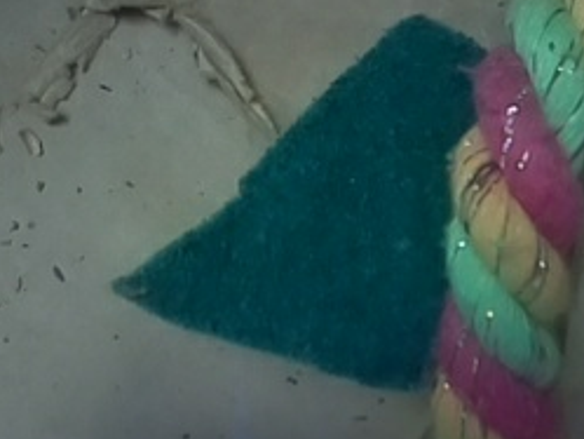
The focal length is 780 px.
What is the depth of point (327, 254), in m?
0.10
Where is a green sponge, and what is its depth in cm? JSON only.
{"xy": [327, 242], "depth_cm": 10.5}
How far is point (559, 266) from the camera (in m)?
0.10
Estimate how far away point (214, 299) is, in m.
0.10
